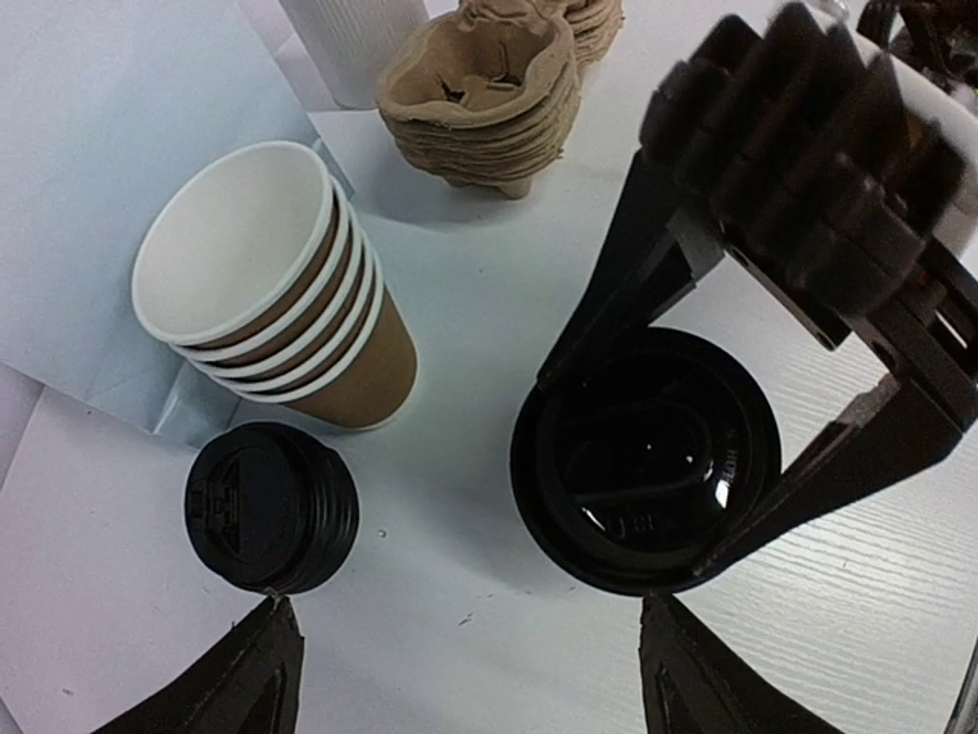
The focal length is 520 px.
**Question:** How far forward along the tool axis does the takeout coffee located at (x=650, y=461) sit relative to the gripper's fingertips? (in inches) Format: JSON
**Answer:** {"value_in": 2.6}

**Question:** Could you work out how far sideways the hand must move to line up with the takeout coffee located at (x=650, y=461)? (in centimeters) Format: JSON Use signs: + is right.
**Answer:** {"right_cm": 5.6}

